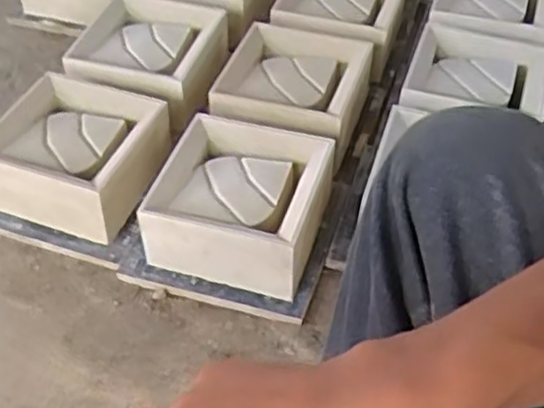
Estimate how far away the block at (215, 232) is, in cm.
93.2
